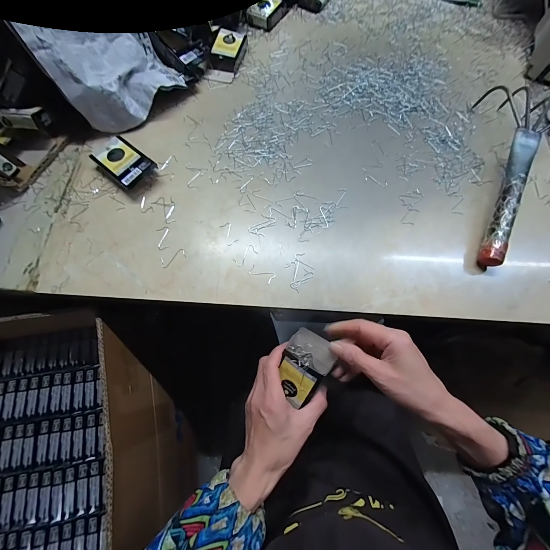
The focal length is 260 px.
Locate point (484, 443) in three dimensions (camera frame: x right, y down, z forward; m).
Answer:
(0.194, 0.155, 0.238)

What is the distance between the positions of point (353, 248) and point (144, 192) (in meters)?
0.32

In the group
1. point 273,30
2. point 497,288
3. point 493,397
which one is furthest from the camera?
point 493,397

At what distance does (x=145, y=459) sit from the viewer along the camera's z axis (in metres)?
0.40

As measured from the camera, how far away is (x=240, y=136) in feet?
1.38

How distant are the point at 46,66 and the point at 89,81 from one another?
4.6 centimetres

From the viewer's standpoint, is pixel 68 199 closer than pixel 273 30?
Yes

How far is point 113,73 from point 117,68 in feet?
0.04

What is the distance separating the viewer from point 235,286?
0.34 m

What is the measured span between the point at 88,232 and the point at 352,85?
1.633 feet

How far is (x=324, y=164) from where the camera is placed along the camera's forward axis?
1.335ft

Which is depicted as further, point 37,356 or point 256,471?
point 37,356

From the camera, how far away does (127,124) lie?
1.354 ft

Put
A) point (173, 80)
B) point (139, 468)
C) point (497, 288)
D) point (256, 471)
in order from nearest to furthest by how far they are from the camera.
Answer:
point (256, 471)
point (497, 288)
point (139, 468)
point (173, 80)

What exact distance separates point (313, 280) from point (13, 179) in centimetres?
45.0

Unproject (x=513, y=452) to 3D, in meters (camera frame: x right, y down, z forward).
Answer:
(0.214, 0.159, 0.231)

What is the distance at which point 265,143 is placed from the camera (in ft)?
1.37

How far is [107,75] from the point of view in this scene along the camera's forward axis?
37.6 cm

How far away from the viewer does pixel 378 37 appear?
50.6 cm

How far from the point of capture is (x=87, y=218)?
37.1 centimetres

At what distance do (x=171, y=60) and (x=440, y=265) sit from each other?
53.4 centimetres

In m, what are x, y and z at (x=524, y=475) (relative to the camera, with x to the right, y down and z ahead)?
(0.218, 0.175, 0.225)

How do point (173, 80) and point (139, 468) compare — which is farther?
point (173, 80)
